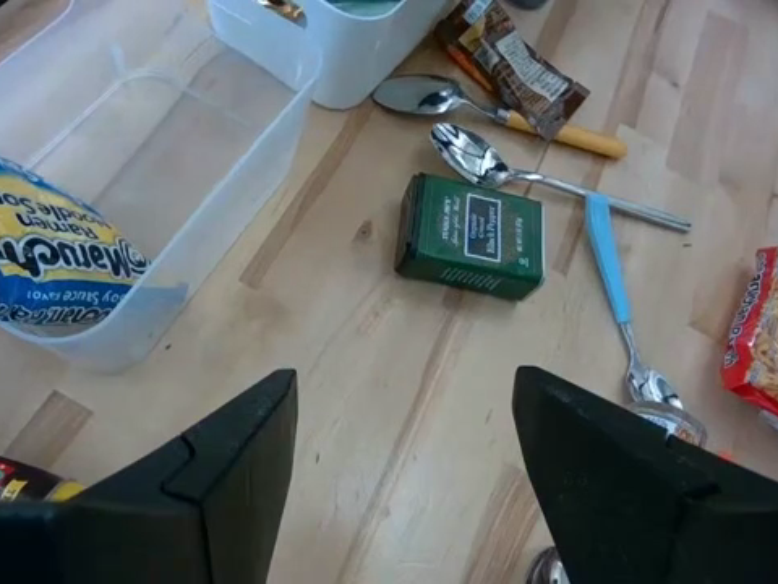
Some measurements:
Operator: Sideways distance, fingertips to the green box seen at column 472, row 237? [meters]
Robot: 0.054 meters to the right
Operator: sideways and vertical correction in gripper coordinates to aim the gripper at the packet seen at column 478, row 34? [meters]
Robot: 0.076 meters to the right / 0.105 meters up
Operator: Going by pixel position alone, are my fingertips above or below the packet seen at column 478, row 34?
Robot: below
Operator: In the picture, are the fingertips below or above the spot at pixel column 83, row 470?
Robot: above
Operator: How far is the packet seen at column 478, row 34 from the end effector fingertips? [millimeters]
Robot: about 351 millimeters
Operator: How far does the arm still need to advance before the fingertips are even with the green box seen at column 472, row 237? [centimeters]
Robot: about 19.8 centimeters
